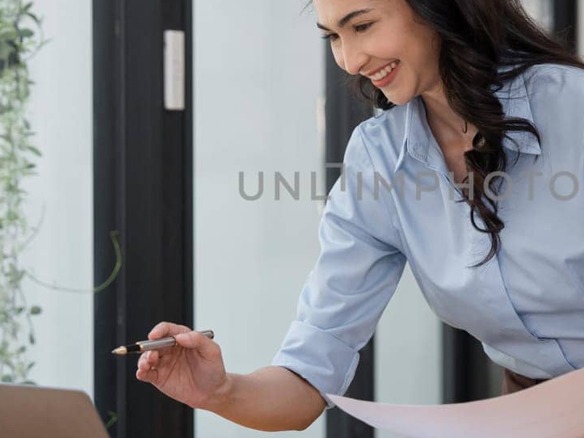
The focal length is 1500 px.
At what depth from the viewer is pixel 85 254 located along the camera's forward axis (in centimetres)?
251

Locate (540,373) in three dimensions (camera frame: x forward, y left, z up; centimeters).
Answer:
(194, -32, -20)

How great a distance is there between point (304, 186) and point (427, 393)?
2.66 ft

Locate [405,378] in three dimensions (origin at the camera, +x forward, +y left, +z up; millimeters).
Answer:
(3647, -275, -388)

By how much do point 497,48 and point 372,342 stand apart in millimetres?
1637

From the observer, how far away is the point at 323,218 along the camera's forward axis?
1983 millimetres

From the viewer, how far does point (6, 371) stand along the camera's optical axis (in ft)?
7.79

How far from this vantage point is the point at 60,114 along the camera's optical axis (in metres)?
2.46

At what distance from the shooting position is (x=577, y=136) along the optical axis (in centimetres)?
183

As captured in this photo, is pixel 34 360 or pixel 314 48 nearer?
pixel 34 360

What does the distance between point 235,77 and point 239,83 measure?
0.02 metres

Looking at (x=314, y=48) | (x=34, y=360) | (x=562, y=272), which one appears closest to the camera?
(x=562, y=272)

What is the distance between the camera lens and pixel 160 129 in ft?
8.25

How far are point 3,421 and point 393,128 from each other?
0.76 meters

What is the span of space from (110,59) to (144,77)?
2.5 inches

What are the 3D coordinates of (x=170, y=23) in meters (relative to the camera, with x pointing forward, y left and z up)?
(2.52, 0.20, 0.33)

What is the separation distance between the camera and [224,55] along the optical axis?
2839 millimetres

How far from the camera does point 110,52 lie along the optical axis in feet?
8.21

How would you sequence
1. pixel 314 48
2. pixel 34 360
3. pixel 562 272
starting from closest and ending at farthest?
1. pixel 562 272
2. pixel 34 360
3. pixel 314 48

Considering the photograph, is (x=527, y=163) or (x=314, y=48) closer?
(x=527, y=163)

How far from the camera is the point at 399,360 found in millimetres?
3610

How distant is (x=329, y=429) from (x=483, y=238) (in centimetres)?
156
